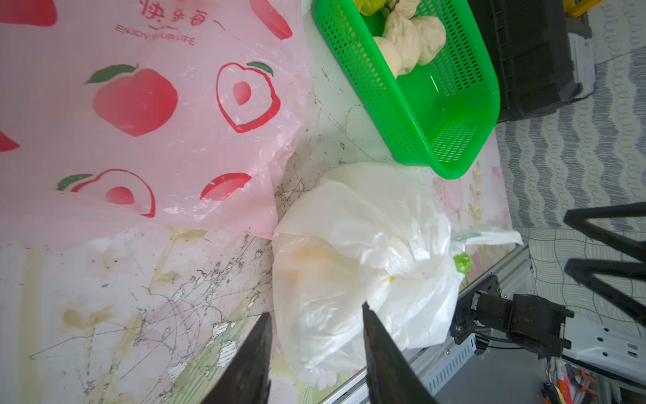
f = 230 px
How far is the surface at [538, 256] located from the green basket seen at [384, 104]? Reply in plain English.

The actual distance between the surface at [538, 256] and the green basket seen at [384, 104] is close to 68.8 cm.

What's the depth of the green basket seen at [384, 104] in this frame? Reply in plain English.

In this image, the depth of the green basket seen at [384, 104] is roughly 34.7 cm.

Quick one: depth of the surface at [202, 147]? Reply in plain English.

From the viewpoint of this photo, the surface at [202, 147] is 19.1 cm away.

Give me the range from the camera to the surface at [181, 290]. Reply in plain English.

The picture puts the surface at [181, 290] at a depth of 25.6 cm.

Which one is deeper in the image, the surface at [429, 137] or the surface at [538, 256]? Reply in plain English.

Between the surface at [429, 137] and the surface at [538, 256], the one that lies farther from the camera is the surface at [538, 256].

